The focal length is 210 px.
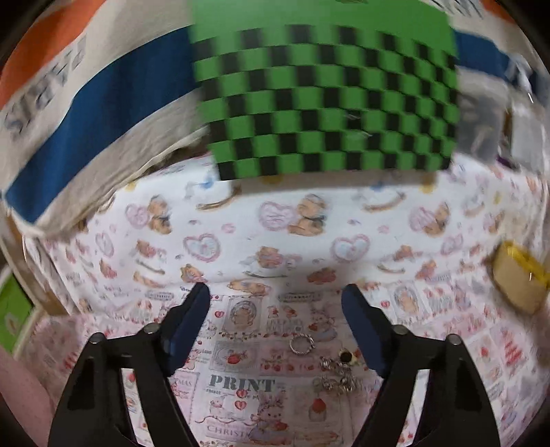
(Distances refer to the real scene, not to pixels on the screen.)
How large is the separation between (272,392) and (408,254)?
17.7cm

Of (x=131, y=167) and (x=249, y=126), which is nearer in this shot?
(x=249, y=126)

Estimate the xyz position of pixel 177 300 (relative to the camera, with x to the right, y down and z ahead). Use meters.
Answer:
(-0.115, 0.085, 0.223)

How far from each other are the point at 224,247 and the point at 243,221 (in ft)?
0.106

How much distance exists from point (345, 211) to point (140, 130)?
0.611 ft

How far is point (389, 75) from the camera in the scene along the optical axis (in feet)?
0.273

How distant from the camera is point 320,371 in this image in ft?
0.458

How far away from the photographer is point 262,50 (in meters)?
0.081

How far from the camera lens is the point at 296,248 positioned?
7.01 inches

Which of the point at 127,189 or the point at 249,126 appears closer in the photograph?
the point at 249,126

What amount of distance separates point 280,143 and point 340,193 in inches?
2.49

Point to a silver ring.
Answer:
(301, 344)

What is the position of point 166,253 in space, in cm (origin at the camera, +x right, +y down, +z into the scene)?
(-10.6, 2.3, 19.0)

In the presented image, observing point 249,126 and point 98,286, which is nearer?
point 249,126

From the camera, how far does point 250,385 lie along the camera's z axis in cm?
13.3

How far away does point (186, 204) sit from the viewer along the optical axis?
16.1 centimetres

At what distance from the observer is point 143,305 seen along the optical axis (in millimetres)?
218

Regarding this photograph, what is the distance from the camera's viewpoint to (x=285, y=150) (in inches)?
4.57
